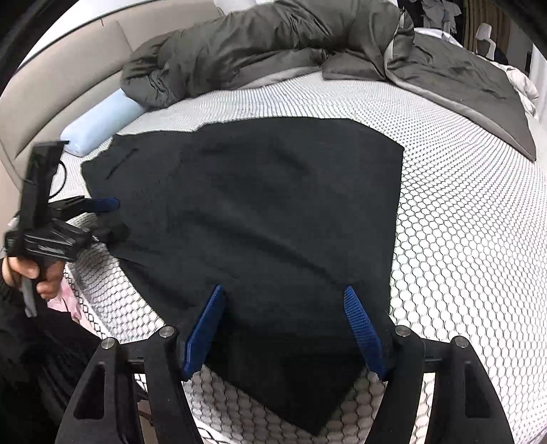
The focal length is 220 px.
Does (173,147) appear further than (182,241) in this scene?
Yes

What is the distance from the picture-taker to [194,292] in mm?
147

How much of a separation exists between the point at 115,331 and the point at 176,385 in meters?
0.16

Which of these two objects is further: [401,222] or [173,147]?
[173,147]

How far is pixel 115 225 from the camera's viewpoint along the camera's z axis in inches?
8.04

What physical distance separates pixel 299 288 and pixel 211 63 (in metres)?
0.71

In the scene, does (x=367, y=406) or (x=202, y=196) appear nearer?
(x=367, y=406)

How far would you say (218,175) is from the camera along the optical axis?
0.21 m

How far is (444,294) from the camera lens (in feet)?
0.41

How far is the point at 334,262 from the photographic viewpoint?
0.14m

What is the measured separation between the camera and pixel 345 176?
18.0 cm

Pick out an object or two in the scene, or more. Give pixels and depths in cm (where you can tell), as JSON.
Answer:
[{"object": "beige headboard", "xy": [53, 81]}, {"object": "light blue pillow", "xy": [99, 119]}, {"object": "rumpled grey duvet", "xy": [274, 46], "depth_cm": 54.3}]

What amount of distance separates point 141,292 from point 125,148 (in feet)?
1.31

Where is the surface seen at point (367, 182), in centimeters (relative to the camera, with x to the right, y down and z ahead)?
(8.1, -3.4, 17.6)

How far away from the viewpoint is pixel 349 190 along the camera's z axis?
0.564 feet

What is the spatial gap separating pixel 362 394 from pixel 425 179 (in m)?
0.22

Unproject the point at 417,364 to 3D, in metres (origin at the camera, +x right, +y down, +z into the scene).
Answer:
(0.047, 0.046, 0.049)

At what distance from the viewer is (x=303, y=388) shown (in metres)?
0.10
